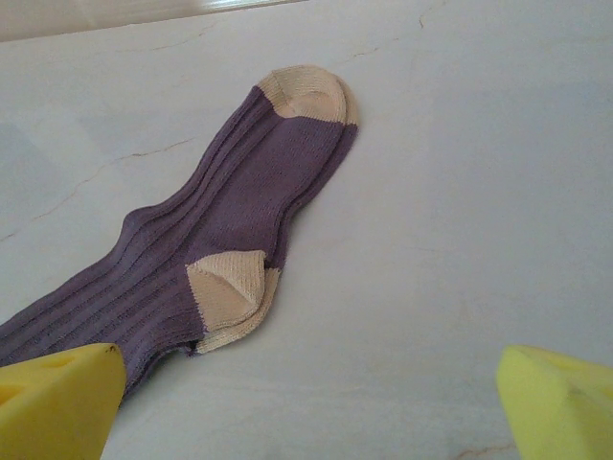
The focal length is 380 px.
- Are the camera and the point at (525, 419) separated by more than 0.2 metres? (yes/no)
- no
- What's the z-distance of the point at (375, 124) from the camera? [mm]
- 246 millimetres
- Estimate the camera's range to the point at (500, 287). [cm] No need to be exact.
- 16 centimetres
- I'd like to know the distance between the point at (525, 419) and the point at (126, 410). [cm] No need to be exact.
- 15 centimetres
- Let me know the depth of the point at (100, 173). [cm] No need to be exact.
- 27 centimetres
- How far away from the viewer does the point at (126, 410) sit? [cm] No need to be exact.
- 16 centimetres
